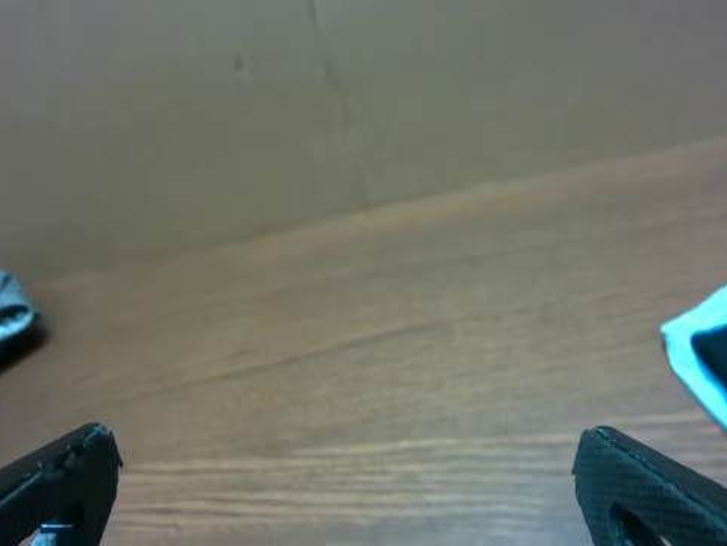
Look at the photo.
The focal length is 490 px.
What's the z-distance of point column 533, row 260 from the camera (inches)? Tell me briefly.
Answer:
Measured from the camera, point column 533, row 260 is 17.9 inches away.
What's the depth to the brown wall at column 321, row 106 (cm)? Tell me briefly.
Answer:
The brown wall at column 321, row 106 sits 57.9 centimetres from the camera.
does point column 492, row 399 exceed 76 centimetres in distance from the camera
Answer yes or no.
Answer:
no
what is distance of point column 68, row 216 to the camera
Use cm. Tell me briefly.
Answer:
Point column 68, row 216 lies at roughly 69.4 centimetres from the camera.
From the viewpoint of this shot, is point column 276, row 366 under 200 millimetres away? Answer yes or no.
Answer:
no
